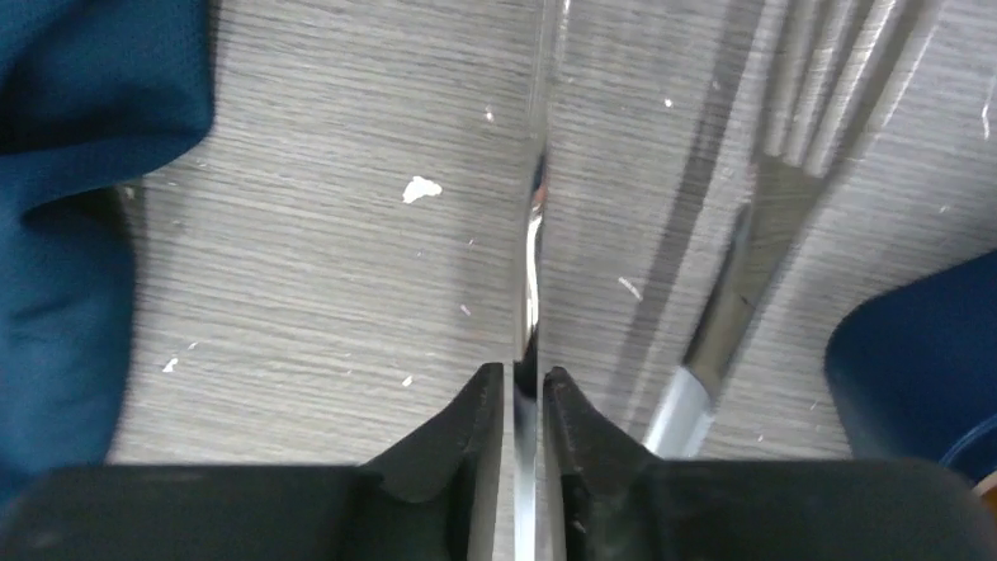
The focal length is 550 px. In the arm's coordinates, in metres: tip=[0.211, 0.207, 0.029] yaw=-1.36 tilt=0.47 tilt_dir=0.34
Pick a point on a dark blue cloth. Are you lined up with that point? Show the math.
Dark blue cloth: pixel (105, 75)
Spot straight below the gripper: (525, 347)
Error right in the image: about -0.098 m
Error up in the image: about 0.076 m
Image right, in the arm's axes = (cos(yaw), sin(yaw)) = (cos(-1.36), sin(-1.36)) = (0.209, -0.978)
Image up, in the arm's axes = (-sin(yaw), cos(yaw)) = (0.978, 0.209)
Move = error right * image right + error up * image up = -0.098 * (0.209, -0.978) + 0.076 * (0.978, 0.209) = (0.054, 0.112) m
Goal = tip + move = (0.211, 0.207) + (0.054, 0.112) = (0.265, 0.319) m
Length of the move = sqrt(0.054^2 + 0.112^2) = 0.124 m
Lined up (within 0.02 m)? 0.124 >= 0.02, so no
